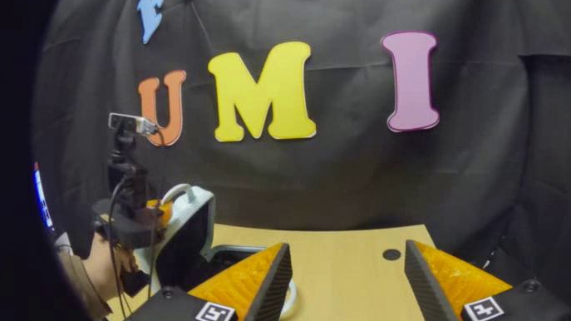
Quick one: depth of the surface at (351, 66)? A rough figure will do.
Around 66 centimetres

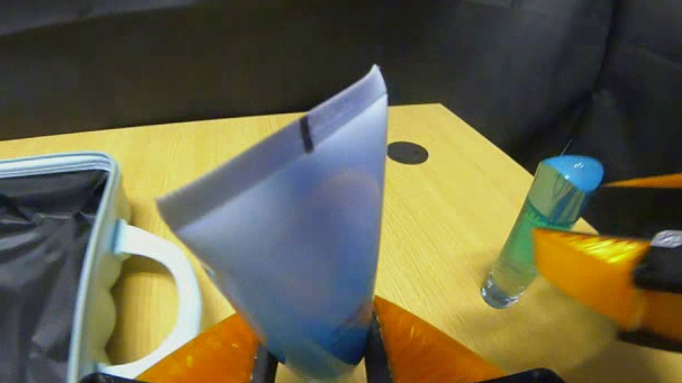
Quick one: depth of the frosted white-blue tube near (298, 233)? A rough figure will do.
Around 7 centimetres

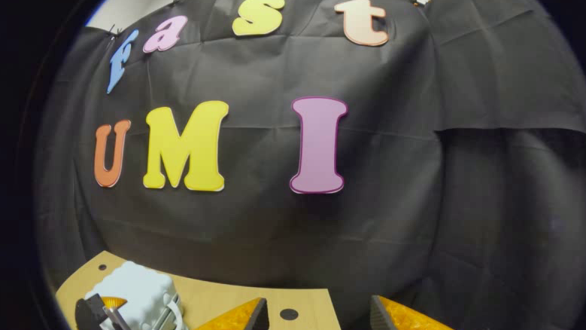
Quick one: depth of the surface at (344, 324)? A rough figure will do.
Around 68 centimetres

